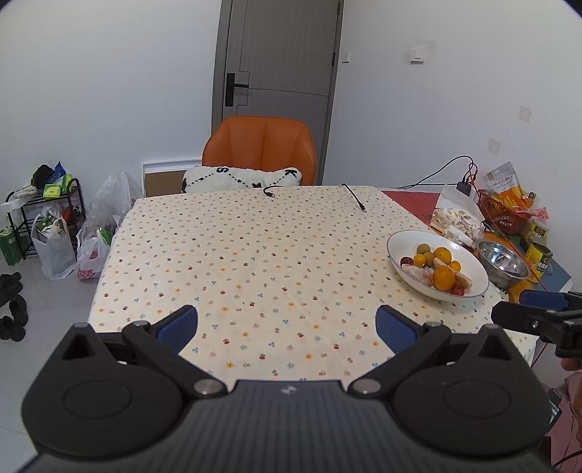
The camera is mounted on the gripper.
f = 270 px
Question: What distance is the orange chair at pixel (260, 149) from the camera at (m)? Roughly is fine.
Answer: 1.11

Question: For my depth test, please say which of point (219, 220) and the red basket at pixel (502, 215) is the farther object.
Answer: red basket at pixel (502, 215)

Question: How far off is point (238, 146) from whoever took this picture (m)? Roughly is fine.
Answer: 1.08

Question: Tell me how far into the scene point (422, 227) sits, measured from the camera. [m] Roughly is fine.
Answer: 0.60

